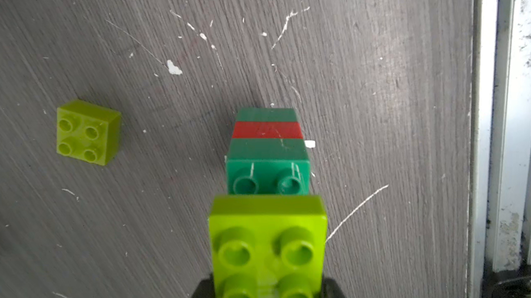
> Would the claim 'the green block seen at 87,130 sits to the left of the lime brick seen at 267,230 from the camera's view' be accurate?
yes
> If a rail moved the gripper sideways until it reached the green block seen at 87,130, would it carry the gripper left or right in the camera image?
left
